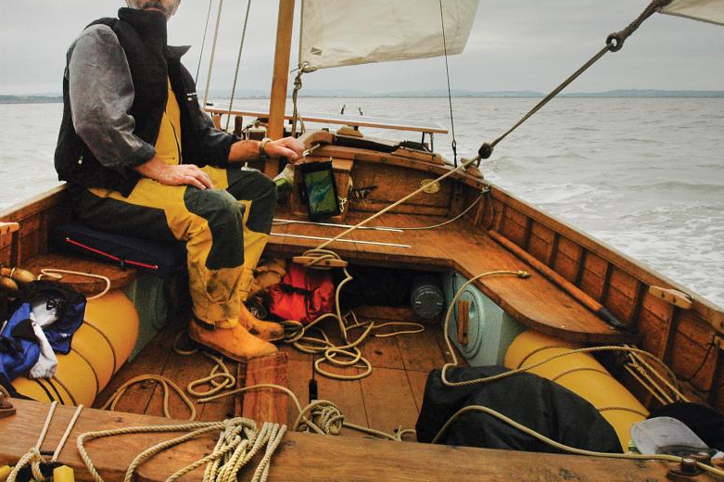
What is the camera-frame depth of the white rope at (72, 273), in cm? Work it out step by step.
Opposite edges: (40, 276), (111, 288)
True span across the view ≈ 26.8 cm
Span in pixels = sqrt((111 - 40)^2 + (288 - 276)^2) = 72 px
Focal length ≈ 550 px
Distance from the camera = focal length * true span / span in pixels = 550 * 26.8 / 72 = 204.7 cm
